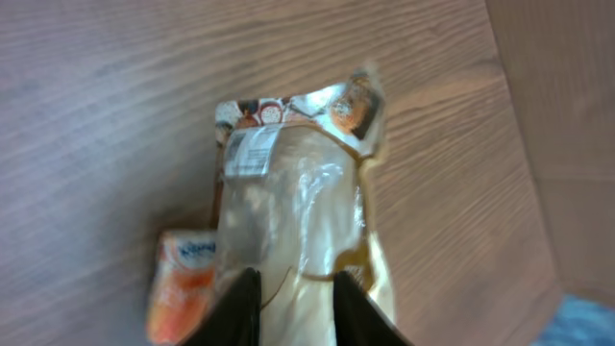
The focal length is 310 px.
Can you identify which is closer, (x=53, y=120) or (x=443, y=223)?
(x=53, y=120)

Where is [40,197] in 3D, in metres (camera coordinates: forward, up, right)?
(0.202, -0.017, -0.173)

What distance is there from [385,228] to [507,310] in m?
0.260

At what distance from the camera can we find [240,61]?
26.4cm

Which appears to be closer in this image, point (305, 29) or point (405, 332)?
point (305, 29)

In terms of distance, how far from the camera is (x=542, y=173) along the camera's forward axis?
18.06 inches

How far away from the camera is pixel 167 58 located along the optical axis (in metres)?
0.238

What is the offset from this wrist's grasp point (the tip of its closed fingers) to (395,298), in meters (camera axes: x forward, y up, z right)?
(0.245, -0.104, 0.099)

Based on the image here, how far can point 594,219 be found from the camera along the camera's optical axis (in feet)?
1.425

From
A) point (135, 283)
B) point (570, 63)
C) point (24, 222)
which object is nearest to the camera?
point (24, 222)

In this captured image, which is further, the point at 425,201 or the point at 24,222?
the point at 425,201

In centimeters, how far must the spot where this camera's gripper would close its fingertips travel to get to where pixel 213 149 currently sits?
18.3

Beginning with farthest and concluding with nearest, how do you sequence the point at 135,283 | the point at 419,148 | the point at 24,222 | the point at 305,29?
the point at 419,148
the point at 305,29
the point at 135,283
the point at 24,222

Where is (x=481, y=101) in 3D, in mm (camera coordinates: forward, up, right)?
(414, 94, 237)

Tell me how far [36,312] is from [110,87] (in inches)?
6.18

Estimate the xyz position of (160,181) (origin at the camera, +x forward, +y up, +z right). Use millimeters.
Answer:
(235, -7, -109)

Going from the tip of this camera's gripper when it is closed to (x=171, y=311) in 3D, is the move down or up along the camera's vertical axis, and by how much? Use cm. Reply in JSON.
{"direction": "down", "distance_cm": 6.2}

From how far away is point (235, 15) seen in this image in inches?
10.33

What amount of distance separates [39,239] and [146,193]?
6.9cm

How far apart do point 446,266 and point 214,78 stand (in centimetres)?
33.5

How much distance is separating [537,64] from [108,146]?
0.504 metres

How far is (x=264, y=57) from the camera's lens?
0.899 feet

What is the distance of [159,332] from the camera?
213mm

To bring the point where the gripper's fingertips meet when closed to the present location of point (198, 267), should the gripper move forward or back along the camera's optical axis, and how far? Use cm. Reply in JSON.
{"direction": "forward", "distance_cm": 12.9}

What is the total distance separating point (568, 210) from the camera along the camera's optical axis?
45.4cm

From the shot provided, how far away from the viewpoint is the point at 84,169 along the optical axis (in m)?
0.213
